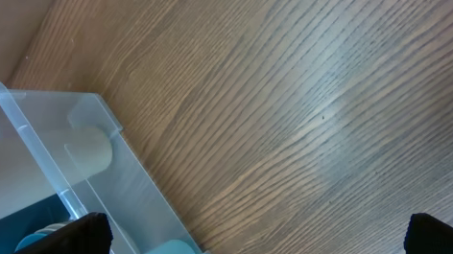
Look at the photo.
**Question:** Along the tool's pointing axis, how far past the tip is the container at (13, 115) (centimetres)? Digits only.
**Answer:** 21.1

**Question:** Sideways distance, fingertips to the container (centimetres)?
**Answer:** left by 24.4

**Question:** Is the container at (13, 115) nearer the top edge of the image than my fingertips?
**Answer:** yes

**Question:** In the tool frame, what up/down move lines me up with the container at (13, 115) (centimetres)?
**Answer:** down by 5.7

